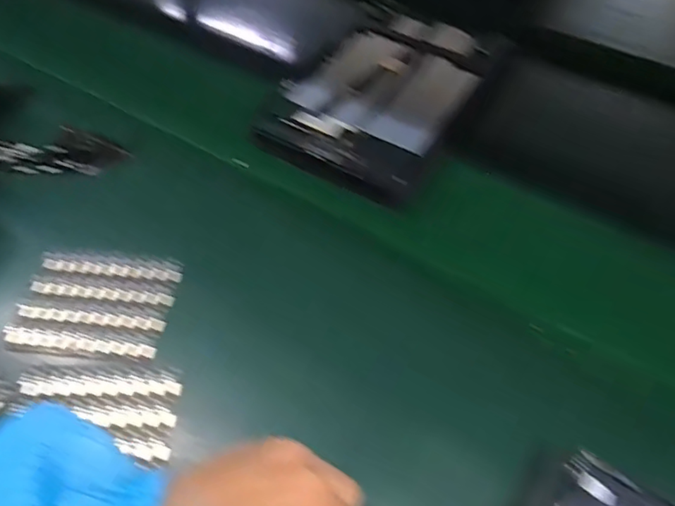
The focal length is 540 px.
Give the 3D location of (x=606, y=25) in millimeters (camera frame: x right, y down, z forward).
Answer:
(439, -371, 879)

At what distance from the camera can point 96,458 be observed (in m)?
0.244

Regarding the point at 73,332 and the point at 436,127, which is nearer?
the point at 73,332

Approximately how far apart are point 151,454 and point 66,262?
165 millimetres

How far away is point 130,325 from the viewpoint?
37.9 cm

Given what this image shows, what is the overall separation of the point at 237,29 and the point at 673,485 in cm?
126.5

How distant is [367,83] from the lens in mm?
506

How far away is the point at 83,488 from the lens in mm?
230

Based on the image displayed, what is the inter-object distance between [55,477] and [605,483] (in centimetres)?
27.0

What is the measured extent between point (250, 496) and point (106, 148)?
0.340m

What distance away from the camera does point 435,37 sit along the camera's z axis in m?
0.540

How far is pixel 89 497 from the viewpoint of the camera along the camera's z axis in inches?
8.98

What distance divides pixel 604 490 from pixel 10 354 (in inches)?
14.80

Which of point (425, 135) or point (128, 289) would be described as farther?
point (425, 135)

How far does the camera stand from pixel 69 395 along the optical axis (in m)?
0.351

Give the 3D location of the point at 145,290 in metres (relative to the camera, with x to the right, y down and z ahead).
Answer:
(-0.138, 0.027, 0.393)

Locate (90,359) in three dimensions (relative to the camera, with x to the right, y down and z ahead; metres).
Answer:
(-0.164, 0.071, 0.364)

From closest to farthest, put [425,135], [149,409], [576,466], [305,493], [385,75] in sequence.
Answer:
[305,493] → [576,466] → [149,409] → [425,135] → [385,75]

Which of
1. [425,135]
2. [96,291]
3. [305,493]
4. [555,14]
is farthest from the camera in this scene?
[555,14]

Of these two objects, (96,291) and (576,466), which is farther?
(96,291)

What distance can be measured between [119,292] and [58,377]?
0.222 feet

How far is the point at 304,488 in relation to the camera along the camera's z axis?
0.246 meters

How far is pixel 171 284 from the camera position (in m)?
0.402
